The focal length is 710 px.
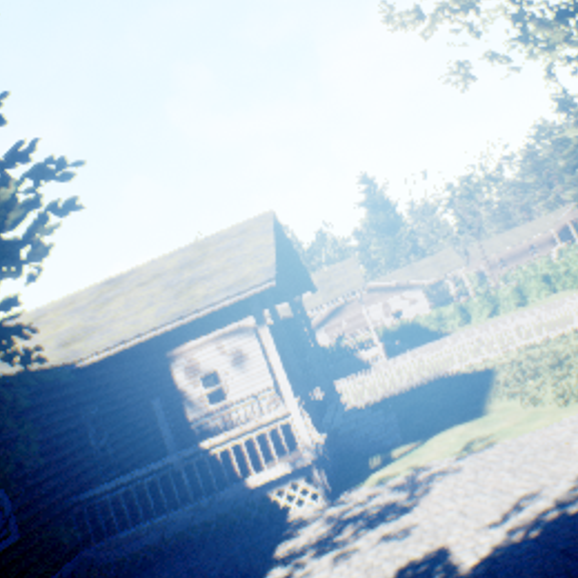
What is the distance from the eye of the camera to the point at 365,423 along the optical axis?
1926 centimetres

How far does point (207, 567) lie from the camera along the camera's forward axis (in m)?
13.2

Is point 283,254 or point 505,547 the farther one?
point 283,254

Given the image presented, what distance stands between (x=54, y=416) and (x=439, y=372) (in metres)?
16.6

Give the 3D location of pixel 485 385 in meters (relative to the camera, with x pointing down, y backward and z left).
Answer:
(2.67, -21.98, -5.90)

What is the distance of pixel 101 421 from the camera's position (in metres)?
18.5

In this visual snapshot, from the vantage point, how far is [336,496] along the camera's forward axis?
1497cm

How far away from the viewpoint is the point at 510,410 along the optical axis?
17134 mm

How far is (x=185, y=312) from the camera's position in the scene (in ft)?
48.4

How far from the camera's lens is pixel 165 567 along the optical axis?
46.4 ft

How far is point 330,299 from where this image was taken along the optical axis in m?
43.1

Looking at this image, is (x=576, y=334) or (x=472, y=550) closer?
(x=472, y=550)

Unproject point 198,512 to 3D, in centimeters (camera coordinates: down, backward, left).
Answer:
(416, -1520, 171)

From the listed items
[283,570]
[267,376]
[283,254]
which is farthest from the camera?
[267,376]

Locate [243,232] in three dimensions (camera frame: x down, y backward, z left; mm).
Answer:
(-1629, -19064, 1179)

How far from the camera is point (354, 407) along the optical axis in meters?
21.5

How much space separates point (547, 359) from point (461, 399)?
3.67m

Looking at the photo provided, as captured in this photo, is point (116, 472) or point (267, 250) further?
point (116, 472)

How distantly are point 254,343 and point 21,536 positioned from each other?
20392mm

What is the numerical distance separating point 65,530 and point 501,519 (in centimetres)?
776

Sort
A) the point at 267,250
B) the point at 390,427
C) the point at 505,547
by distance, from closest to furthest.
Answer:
the point at 505,547 → the point at 267,250 → the point at 390,427

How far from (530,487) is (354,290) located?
3149 centimetres

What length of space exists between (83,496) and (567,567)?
10071 mm
